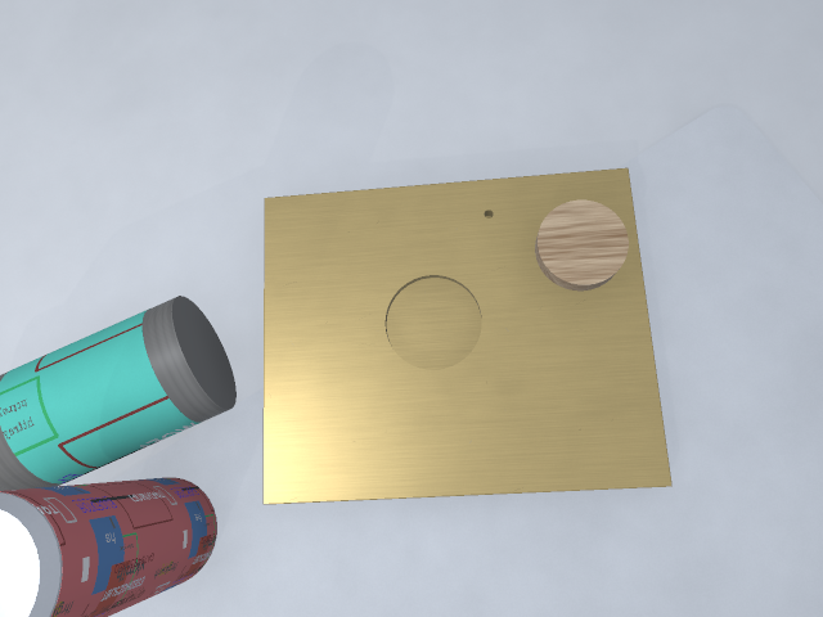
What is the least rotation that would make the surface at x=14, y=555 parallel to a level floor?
About 0 deg.
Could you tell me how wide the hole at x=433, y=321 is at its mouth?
About 2.0 inches.
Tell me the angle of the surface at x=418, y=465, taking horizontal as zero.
About 0 deg.
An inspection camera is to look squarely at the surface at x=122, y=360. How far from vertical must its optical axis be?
About 5 deg.
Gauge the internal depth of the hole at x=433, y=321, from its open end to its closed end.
About 0.2 inches.
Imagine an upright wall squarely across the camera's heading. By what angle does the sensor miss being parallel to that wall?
About 76 deg.
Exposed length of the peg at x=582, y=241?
About 0.5 inches.
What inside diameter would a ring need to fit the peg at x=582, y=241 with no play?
About 1.8 inches.
